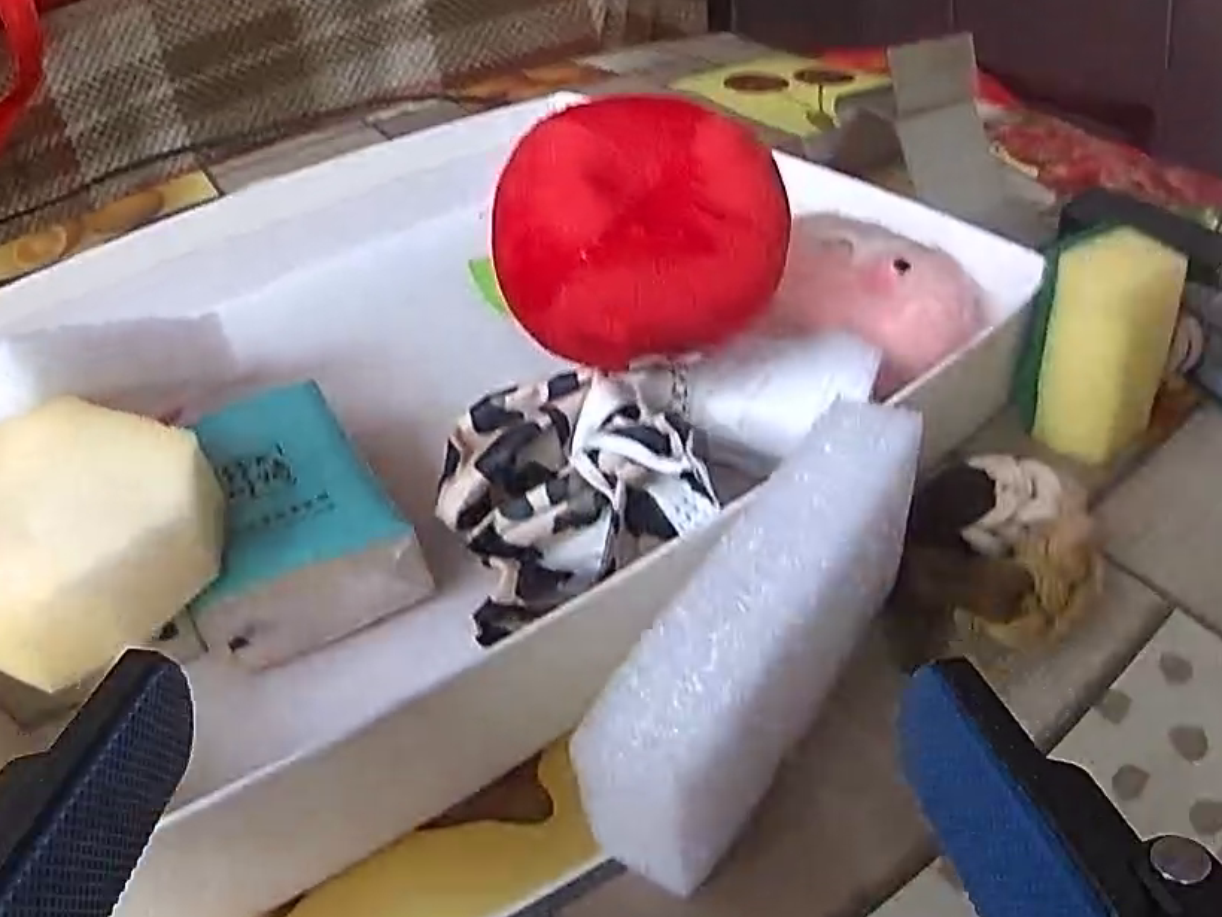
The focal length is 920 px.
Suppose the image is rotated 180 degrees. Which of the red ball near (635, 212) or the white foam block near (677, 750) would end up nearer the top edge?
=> The white foam block
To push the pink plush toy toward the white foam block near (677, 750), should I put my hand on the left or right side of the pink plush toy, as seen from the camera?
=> Right
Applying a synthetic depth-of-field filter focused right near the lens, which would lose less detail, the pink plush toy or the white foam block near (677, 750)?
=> The white foam block
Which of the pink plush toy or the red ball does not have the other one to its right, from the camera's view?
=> The pink plush toy
